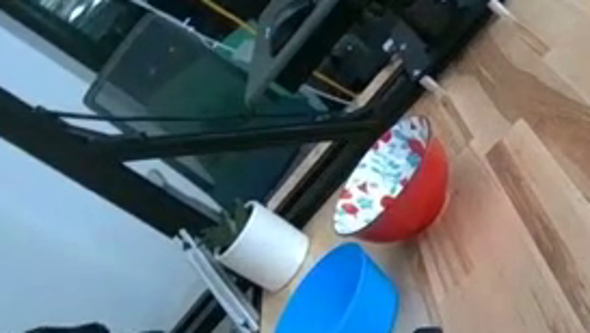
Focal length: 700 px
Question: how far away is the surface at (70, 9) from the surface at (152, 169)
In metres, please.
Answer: 3.036 m

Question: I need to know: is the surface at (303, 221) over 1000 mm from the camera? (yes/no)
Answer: no

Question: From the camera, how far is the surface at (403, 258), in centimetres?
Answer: 58.9 cm

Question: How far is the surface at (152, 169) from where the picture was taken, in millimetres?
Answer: 904 mm

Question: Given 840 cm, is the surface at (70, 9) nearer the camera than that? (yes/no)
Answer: yes

